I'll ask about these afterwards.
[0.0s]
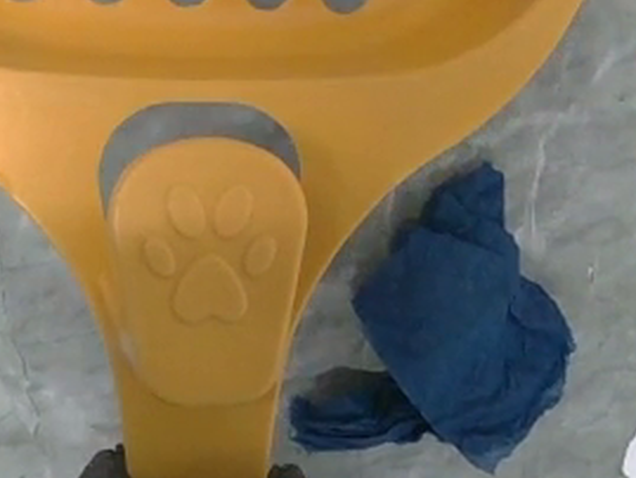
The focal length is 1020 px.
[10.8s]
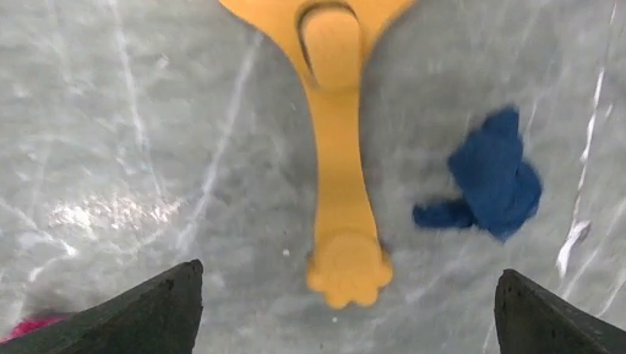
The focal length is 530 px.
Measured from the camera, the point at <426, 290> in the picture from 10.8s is 0.266 metres away.
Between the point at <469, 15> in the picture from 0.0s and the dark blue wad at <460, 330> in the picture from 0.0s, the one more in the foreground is the point at <469, 15> in the picture from 0.0s.
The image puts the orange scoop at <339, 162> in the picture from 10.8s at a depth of 0.223 metres.
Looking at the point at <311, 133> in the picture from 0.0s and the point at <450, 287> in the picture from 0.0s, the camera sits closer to the point at <311, 133> in the picture from 0.0s.
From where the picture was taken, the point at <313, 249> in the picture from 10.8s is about 0.254 metres away.
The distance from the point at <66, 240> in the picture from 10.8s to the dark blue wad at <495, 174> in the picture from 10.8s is 0.192 metres.
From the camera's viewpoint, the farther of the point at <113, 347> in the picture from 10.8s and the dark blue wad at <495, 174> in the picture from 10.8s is the dark blue wad at <495, 174> in the picture from 10.8s.
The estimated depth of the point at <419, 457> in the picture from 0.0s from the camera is 0.238 metres.
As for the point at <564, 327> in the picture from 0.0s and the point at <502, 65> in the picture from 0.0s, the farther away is the point at <564, 327> in the picture from 0.0s.
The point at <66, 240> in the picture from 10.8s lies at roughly 0.242 metres from the camera.
